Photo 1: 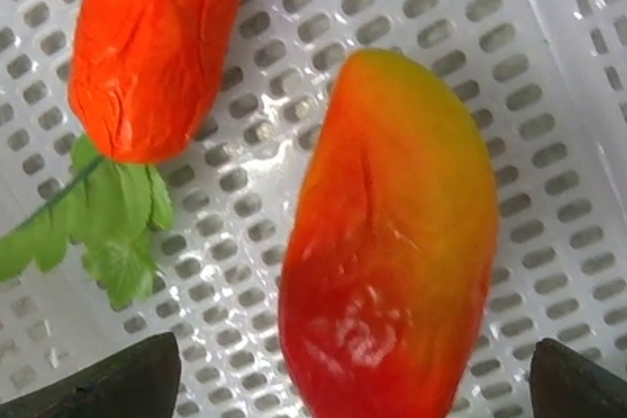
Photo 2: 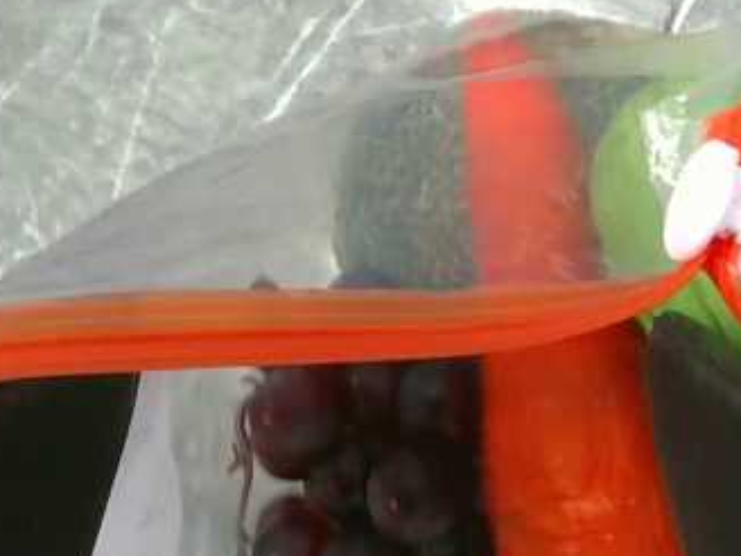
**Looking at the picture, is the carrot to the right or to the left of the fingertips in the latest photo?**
right

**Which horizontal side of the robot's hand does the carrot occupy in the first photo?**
left

